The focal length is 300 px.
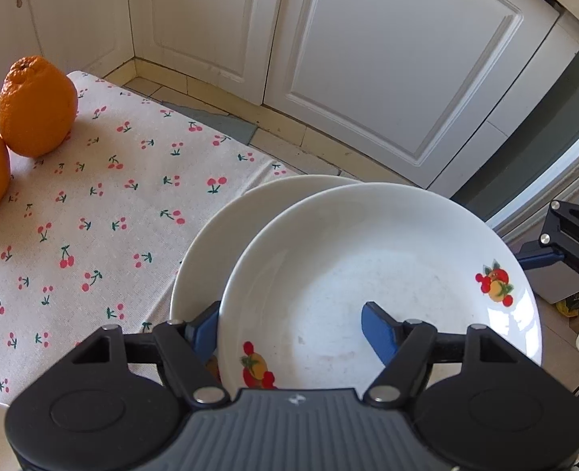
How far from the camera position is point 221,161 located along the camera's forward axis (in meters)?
0.223

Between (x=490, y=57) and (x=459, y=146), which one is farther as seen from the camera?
(x=459, y=146)

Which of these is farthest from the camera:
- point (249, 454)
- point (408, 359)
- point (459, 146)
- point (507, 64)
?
point (459, 146)

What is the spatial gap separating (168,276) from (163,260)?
1.2 cm

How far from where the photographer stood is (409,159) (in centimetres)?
79.3

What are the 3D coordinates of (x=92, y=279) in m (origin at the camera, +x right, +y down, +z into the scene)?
(-0.129, 0.028, 0.163)

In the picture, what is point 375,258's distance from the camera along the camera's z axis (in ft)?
0.553

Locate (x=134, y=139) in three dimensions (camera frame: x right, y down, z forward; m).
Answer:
(-0.132, -0.082, 0.220)

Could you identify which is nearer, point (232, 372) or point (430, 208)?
point (232, 372)

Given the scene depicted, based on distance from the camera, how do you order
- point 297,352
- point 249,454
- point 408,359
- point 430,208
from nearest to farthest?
point 249,454 → point 408,359 → point 297,352 → point 430,208

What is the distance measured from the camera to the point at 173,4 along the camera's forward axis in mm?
679

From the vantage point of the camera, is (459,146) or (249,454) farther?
(459,146)

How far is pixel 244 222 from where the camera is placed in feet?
0.546

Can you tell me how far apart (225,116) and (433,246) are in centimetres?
97.1

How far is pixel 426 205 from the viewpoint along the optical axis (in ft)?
0.557

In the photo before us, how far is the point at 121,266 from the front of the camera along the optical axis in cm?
17.2

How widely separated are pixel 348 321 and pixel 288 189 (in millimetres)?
83

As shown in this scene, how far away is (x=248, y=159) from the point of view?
0.750 feet

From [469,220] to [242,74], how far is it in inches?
33.80

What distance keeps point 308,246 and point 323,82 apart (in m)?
0.715

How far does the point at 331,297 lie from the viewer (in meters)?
0.158

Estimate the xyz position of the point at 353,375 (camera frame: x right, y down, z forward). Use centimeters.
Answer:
(3.2, 7.1, 13.8)

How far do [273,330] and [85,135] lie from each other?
9.28 inches
